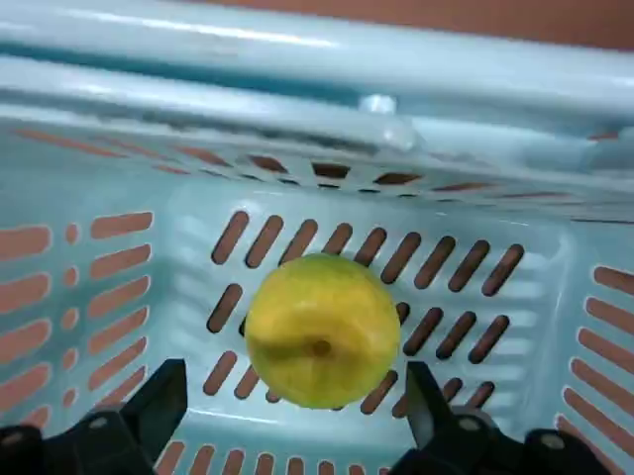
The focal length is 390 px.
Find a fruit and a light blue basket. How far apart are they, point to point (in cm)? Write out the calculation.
Fruit: pixel (322, 332), depth ≈ 18.0 cm
Light blue basket: pixel (172, 131), depth ≈ 7.8 cm
Offset across the image ≈ 7.2 cm
Depth offset = 18.0 − 7.8 = 10.2 cm
Distance = √(offset across the image² + depth offset²) = √(7.2² + 10.2²) = 12.5 cm
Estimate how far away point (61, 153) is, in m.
0.12
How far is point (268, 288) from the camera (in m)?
0.20
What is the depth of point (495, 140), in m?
0.07
